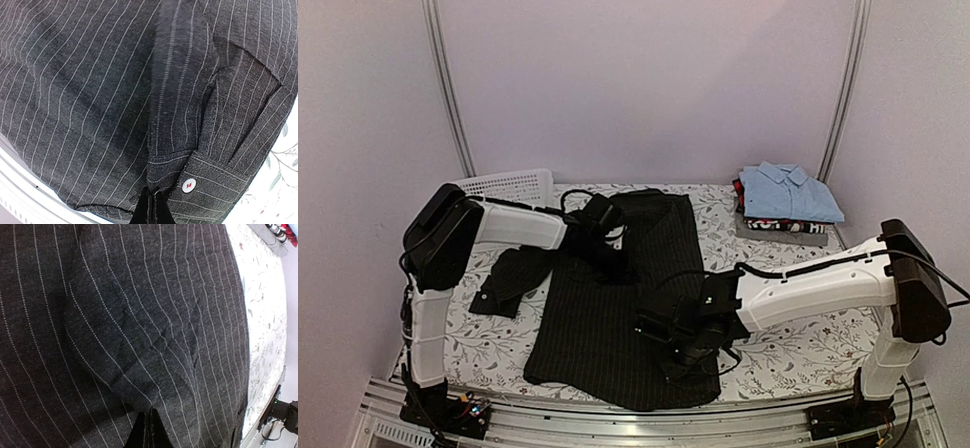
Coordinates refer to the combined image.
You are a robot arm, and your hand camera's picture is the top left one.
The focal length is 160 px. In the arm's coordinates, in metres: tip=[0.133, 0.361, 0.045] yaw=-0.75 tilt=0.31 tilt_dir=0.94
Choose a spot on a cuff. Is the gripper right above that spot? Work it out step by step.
Cuff: at (204, 182)
Where the gripper would land: (152, 183)
Offset right in the picture ≈ 0.037 m
Offset up in the picture ≈ -0.001 m
Picture right, in the arm's axes = (cos(yaw), sin(yaw)) = (cos(-0.75), sin(-0.75)) = (0.732, -0.682)
Picture up, in the arm's axes = (-sin(yaw), cos(yaw)) = (0.682, 0.732)
Move = offset right · picture right + offset up · picture up = 0.037 · (0.732, -0.682) + (-0.001) · (0.682, 0.732) = (0.026, -0.026) m
Target = tip + move = (0.133, 0.361) + (0.026, -0.026) = (0.159, 0.335) m
Length of the move = √(0.026² + (-0.026)²) = 0.037 m
Lined up (within 0.02 m)? 0.037 ≥ 0.02, so no
